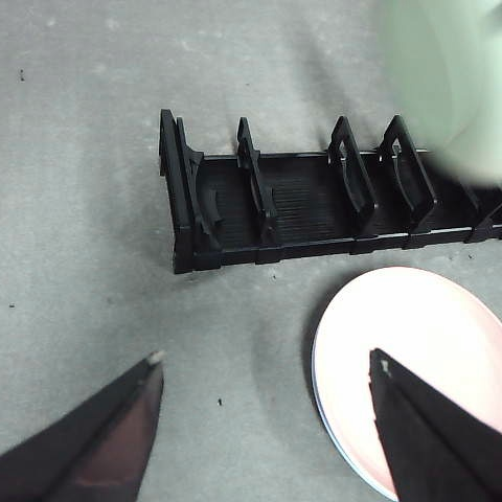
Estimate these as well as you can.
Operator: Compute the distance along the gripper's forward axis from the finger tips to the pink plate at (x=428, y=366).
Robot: Roughly 26.0 cm
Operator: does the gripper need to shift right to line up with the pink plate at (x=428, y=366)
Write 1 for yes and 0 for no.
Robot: 1
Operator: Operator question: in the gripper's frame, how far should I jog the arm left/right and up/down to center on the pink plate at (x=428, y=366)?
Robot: 14.4 cm right, 17.6 cm down
